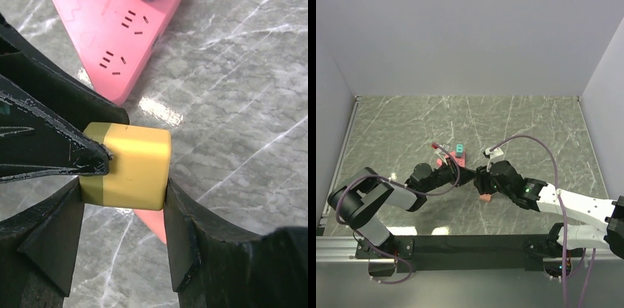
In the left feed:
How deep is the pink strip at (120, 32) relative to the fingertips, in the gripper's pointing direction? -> 15.0 centimeters.
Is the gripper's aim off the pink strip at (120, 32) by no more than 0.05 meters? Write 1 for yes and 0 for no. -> 1
